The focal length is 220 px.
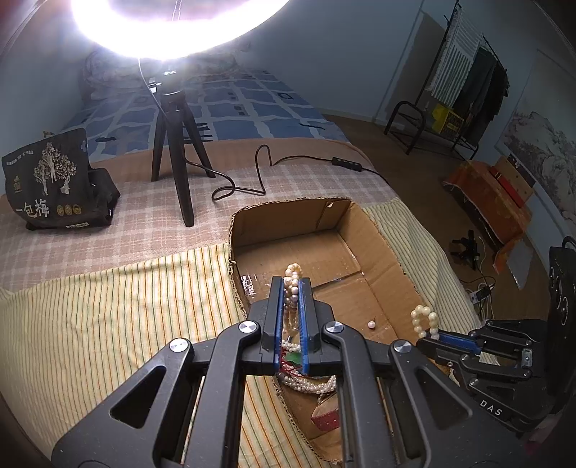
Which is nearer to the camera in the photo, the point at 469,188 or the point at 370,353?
the point at 370,353

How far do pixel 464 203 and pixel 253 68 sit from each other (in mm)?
1694

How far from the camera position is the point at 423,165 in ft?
4.84

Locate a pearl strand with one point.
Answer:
(293, 274)

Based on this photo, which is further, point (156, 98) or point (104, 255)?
point (104, 255)

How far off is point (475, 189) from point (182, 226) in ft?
5.40

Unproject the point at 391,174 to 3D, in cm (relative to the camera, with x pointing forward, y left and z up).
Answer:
(122.3, -62.4, 32.3)

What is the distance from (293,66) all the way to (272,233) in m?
1.50

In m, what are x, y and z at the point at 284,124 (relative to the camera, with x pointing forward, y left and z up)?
(0.584, 0.012, 0.294)

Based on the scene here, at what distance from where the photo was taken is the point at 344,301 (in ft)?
0.81

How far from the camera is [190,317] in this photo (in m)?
0.20

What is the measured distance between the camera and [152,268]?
218 millimetres

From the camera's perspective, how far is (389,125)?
1639 millimetres

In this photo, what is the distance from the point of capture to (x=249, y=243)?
26.9cm

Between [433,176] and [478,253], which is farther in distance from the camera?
[433,176]

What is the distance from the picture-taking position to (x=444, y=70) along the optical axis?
3.510 ft

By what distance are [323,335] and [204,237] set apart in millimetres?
233

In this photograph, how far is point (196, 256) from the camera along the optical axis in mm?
244
